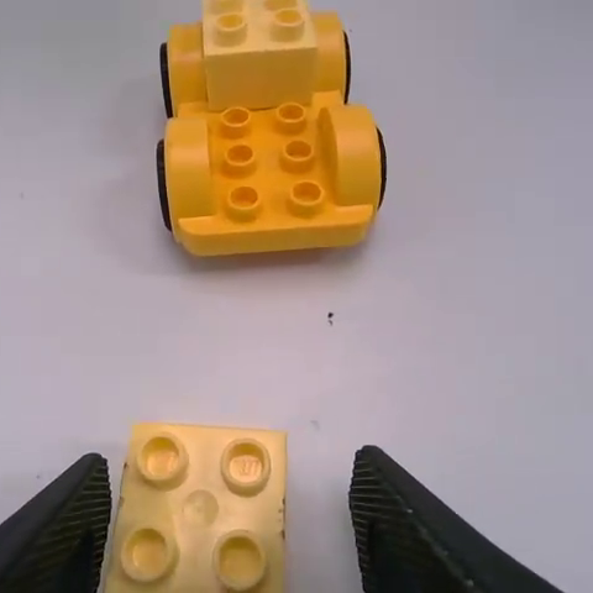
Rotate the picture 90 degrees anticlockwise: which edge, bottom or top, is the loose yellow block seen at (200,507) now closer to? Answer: bottom
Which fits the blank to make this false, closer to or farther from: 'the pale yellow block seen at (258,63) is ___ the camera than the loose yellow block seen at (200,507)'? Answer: closer to
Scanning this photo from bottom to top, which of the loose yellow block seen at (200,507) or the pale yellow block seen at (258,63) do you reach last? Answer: the pale yellow block
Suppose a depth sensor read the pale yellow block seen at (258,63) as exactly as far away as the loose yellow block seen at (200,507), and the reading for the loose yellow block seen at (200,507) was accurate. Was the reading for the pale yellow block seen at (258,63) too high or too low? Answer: too low
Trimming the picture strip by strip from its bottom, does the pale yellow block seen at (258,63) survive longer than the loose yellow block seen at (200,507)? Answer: yes
